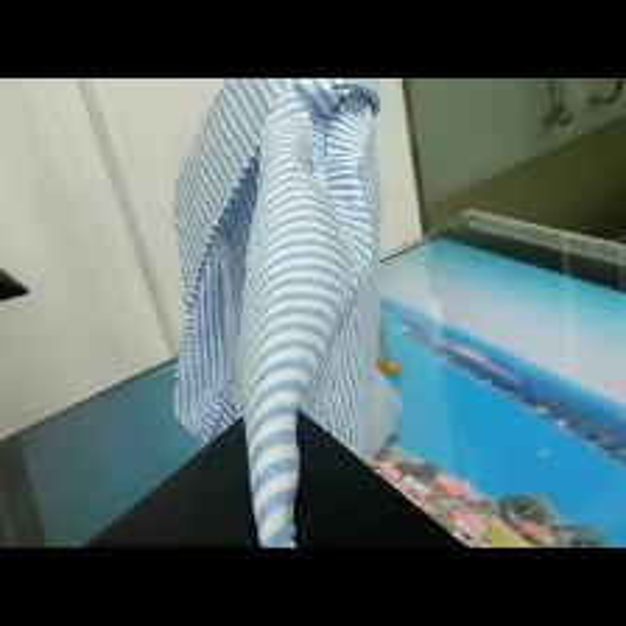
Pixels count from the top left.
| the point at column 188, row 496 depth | 4.6 in. |
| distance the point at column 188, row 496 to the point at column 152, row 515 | 0.3 in. |
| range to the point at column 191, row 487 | 4.8 in. |
